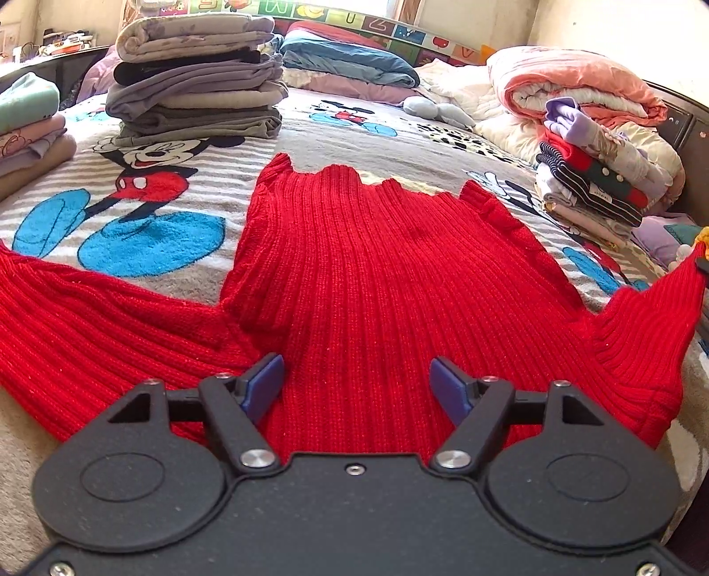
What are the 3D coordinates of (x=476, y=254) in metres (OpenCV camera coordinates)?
(0.101, -0.026, 0.264)

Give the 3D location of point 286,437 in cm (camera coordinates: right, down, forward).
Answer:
(-2.8, 6.1, 12.1)

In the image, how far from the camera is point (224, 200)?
258mm

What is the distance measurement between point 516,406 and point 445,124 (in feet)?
3.496

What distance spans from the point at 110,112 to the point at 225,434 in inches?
17.74

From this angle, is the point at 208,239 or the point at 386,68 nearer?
the point at 208,239

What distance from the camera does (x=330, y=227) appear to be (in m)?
0.240

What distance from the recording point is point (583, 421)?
7.2 centimetres

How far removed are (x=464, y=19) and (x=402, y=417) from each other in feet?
6.524

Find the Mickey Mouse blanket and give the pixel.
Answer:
(354,132)

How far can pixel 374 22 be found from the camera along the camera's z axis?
124.7 cm

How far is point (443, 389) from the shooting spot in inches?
5.16

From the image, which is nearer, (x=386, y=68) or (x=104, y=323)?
(x=104, y=323)

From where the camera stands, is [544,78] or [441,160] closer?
[441,160]

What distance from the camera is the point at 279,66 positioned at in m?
0.425

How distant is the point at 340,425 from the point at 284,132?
45.3 centimetres

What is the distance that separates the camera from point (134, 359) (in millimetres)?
121

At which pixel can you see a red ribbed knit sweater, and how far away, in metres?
(380, 283), 0.202 metres

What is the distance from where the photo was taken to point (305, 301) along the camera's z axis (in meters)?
0.176
